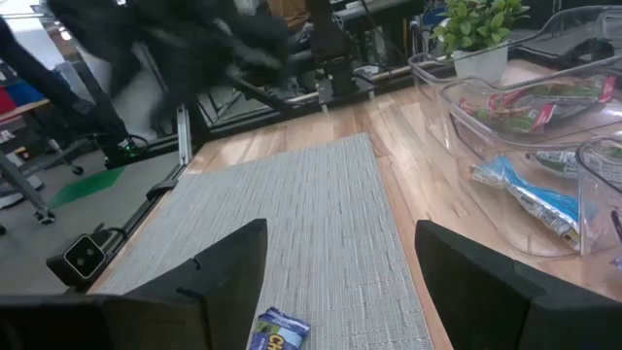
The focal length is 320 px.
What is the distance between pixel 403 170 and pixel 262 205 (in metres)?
0.20

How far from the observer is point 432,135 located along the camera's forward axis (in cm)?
47.0

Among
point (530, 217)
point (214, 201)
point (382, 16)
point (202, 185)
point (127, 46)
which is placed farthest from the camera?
point (382, 16)

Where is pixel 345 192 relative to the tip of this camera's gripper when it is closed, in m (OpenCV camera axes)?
(0.032, 0.002, 0.298)

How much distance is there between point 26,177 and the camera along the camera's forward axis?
10.720ft

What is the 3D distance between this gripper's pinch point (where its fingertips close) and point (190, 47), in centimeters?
18.1

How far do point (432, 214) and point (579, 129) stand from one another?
22.3cm

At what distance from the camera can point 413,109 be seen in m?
0.57

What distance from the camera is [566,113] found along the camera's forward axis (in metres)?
0.39

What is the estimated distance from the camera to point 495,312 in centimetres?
6.7

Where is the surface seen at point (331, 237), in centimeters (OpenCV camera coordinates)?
(2.1, 6.5, 33.9)

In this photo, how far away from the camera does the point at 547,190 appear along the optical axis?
281 mm

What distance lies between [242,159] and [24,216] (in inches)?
151.85

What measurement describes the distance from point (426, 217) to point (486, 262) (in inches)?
10.44

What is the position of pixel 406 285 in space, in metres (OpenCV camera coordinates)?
(0.078, 0.090, 0.262)

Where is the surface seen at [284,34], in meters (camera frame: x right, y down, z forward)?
(-0.020, -0.099, 0.219)

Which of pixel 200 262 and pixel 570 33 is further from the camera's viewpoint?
pixel 570 33

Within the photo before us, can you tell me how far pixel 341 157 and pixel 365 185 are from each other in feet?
0.33

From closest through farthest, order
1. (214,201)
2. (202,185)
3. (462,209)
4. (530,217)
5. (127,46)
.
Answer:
1. (127,46)
2. (530,217)
3. (462,209)
4. (214,201)
5. (202,185)

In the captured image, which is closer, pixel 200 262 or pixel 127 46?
pixel 200 262

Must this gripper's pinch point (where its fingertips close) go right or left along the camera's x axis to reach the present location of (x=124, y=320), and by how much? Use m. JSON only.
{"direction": "left", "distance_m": 0.033}

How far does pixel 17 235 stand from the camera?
281.7 centimetres

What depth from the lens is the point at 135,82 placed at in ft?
0.73

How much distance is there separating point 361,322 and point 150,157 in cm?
73.9

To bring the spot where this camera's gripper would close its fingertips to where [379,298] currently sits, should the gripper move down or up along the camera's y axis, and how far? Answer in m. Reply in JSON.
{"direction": "down", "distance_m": 0.082}

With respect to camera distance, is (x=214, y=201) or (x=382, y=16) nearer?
(x=214, y=201)

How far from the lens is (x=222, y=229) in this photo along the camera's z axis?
414 millimetres
